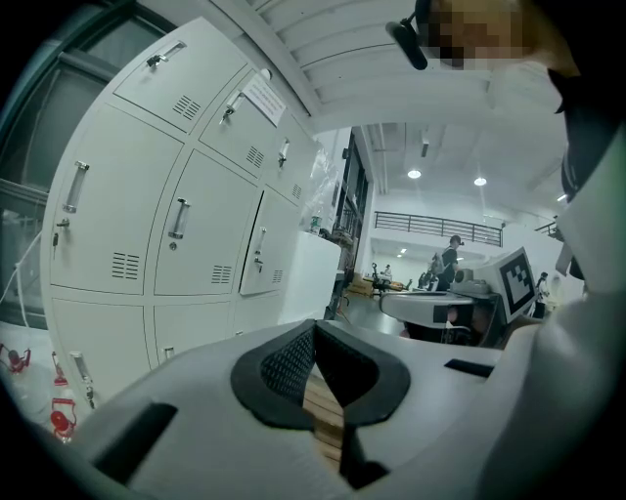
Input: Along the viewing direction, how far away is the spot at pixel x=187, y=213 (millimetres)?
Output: roughly 336mm
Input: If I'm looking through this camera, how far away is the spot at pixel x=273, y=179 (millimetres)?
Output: roughly 596mm
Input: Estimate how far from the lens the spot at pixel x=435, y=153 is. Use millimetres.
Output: roughly 3518mm
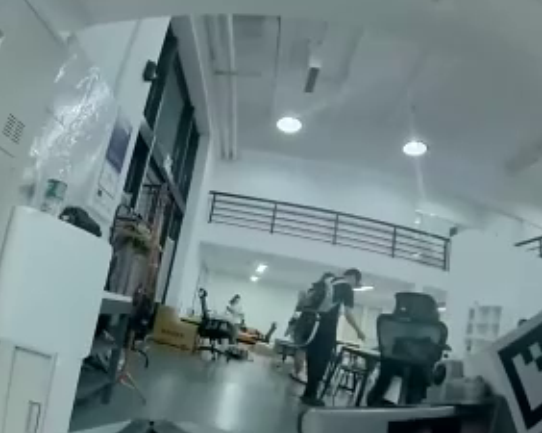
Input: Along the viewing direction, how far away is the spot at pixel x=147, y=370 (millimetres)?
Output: roughly 2548mm
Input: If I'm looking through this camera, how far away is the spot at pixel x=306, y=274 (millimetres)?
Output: roughly 6253mm
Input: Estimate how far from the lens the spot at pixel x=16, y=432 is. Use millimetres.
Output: roughly 403mm
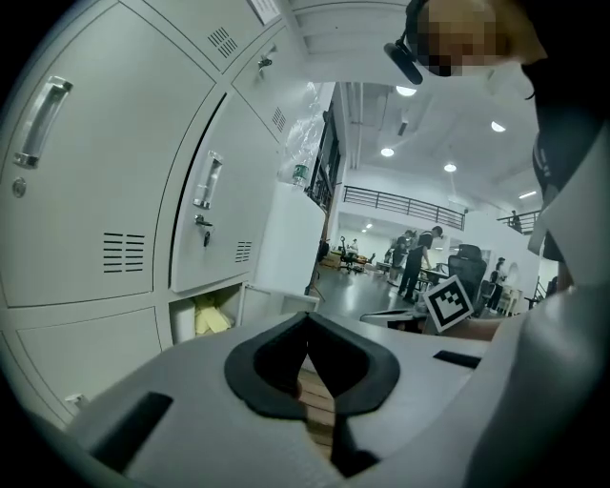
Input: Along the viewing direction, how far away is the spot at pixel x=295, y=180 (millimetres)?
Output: roughly 584mm
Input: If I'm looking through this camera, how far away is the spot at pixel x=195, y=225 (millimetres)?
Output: roughly 233mm
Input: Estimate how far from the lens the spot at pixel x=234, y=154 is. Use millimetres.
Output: roughly 282mm
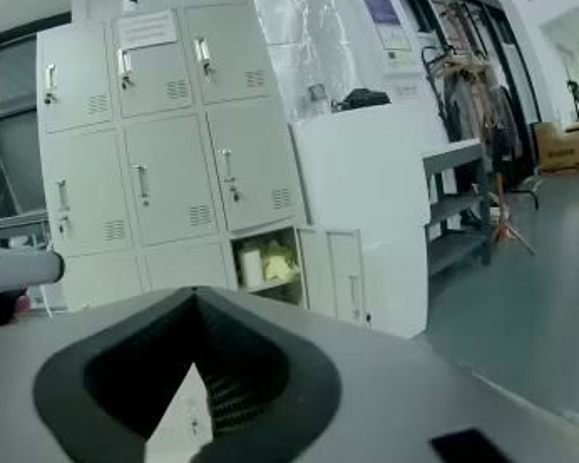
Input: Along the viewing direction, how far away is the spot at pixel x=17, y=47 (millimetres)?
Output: roughly 796mm
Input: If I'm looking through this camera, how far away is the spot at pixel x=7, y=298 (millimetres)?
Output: roughly 114mm
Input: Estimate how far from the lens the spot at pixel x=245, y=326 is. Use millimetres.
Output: roughly 88mm
